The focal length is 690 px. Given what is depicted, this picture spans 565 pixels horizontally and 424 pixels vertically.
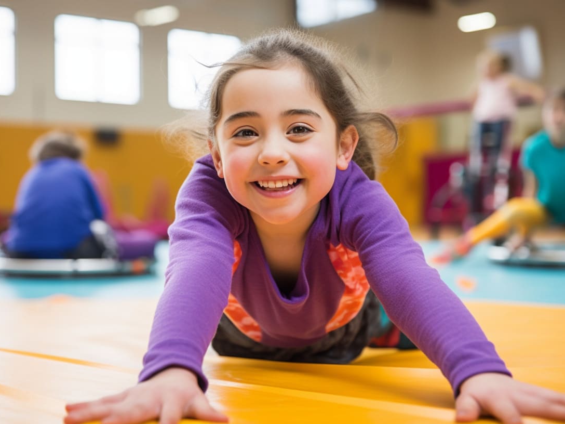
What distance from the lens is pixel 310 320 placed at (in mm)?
1401

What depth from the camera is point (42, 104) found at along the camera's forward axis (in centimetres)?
1132

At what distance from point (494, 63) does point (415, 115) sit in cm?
266

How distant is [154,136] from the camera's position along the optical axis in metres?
11.0

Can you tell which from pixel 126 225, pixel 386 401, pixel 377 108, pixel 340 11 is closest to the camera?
pixel 386 401

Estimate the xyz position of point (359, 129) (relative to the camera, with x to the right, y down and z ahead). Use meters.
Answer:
(0.16, -0.17, 1.41)

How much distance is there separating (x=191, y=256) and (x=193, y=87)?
50cm

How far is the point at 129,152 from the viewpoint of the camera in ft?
35.6

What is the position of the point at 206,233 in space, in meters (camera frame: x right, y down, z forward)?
(-0.13, 0.04, 1.19)

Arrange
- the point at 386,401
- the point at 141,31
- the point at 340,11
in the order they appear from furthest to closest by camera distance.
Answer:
the point at 340,11, the point at 141,31, the point at 386,401

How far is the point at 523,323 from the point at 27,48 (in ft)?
35.4

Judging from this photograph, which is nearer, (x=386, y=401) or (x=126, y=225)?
(x=386, y=401)

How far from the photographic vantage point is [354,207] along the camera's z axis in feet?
4.15

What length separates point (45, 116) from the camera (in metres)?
11.3

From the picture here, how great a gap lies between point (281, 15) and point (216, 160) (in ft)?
43.5

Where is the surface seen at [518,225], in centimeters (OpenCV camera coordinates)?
(149, 8, 438)

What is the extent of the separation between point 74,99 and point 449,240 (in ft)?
23.1

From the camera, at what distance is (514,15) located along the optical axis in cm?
1361

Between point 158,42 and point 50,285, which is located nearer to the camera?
point 50,285

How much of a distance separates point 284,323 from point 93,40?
11.4 metres

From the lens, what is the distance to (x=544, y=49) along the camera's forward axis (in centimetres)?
1331

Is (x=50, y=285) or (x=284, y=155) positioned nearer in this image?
(x=284, y=155)

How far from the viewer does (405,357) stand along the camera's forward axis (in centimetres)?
157
